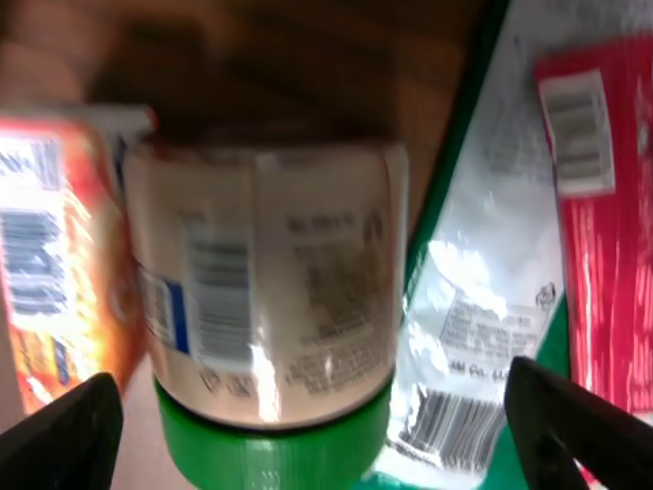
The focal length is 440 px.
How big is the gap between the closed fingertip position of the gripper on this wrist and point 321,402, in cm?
0.5

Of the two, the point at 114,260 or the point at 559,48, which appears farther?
the point at 559,48

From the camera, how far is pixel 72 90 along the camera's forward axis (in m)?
0.130

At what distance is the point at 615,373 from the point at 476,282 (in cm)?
5.5

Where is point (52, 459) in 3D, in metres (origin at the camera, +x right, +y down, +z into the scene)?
(-0.044, 0.035, 0.069)

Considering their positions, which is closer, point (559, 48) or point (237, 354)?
point (237, 354)

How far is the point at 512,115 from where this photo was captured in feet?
0.435

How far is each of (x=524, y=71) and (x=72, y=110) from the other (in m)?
0.119

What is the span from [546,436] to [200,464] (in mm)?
74

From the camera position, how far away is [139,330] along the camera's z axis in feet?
0.381

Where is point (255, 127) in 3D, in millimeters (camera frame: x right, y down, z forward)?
(-23, -37, 137)

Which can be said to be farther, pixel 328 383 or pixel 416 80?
pixel 416 80

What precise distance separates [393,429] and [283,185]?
12.3 centimetres

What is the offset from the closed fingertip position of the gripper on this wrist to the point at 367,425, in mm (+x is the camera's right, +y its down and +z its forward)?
(15, 9, 11)

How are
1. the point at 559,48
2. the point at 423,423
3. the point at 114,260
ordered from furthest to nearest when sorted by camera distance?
the point at 423,423, the point at 559,48, the point at 114,260

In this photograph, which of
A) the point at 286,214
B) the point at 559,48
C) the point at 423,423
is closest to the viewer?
the point at 286,214

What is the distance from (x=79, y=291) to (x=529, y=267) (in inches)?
5.21

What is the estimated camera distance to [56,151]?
0.280 ft

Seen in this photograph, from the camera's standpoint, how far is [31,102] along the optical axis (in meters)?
0.129

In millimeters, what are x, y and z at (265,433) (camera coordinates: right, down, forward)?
(-13, 41, 94)

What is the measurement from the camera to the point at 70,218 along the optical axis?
0.090 metres

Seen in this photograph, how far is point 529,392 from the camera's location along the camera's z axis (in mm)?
87

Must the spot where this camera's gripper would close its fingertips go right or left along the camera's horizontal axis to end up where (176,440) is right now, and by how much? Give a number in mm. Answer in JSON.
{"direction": "left", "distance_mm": 31}

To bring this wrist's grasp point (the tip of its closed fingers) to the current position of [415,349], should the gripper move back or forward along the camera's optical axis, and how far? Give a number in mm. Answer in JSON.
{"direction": "forward", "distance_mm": 62}

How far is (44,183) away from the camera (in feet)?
0.287

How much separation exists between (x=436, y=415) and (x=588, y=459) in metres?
0.098

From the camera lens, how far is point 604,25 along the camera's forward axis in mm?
123
